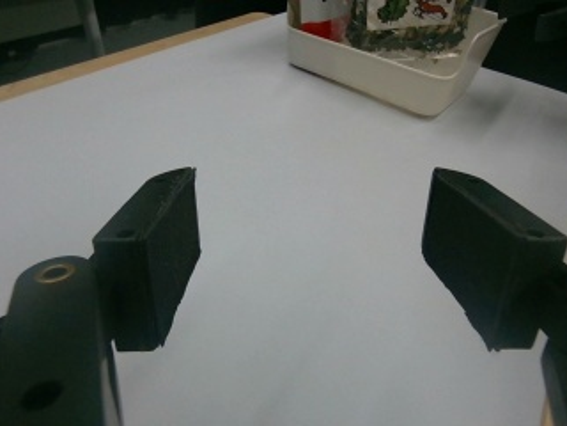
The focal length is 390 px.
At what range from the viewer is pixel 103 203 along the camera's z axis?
0.29 meters

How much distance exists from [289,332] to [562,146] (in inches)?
15.34

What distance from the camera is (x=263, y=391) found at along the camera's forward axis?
7.80 inches

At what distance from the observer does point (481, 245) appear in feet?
0.28

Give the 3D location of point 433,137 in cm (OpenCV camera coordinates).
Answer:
(15.9, -8.0, 40.6)

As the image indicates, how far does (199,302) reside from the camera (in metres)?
0.23

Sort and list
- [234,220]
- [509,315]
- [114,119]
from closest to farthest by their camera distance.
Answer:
1. [509,315]
2. [234,220]
3. [114,119]

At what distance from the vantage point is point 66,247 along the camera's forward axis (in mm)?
255

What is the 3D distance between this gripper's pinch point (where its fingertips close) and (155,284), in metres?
0.05

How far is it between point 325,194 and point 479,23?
1.064 ft

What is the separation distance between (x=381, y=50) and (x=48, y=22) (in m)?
1.69

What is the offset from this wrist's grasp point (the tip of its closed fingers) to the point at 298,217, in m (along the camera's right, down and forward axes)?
(0.006, 0.008, 0.190)

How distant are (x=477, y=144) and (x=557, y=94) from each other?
0.23 meters

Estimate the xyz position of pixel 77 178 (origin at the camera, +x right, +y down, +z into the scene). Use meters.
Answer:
(-0.165, -0.028, 0.309)

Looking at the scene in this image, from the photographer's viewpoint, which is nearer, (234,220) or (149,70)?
(234,220)

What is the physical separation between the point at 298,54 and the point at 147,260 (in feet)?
1.52

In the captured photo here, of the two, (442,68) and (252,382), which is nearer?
(252,382)

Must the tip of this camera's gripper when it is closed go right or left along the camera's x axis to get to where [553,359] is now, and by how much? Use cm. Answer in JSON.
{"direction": "right", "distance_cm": 4.3}

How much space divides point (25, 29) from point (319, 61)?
63.42 inches

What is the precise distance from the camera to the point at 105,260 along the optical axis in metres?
0.07

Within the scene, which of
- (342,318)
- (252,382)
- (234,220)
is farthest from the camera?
(234,220)

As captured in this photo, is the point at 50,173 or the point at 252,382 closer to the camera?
the point at 252,382

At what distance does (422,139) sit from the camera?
1.318 ft

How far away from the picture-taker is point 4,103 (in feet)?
1.26

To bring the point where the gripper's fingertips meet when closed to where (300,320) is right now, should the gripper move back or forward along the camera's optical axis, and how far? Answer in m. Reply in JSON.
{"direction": "forward", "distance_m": 0.123}

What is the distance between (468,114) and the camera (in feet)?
1.49

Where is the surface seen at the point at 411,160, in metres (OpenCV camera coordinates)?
(0.124, -0.050, 0.370)
